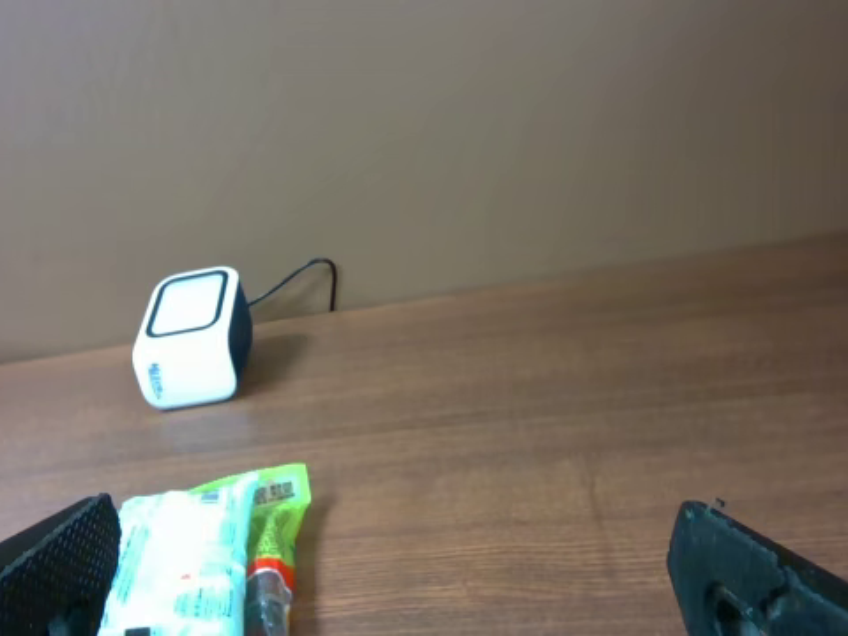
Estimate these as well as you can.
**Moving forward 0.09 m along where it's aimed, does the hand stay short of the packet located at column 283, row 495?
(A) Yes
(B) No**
A

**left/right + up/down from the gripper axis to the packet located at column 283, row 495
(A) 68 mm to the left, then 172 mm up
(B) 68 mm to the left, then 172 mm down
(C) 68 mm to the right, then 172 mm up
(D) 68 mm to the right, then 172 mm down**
B

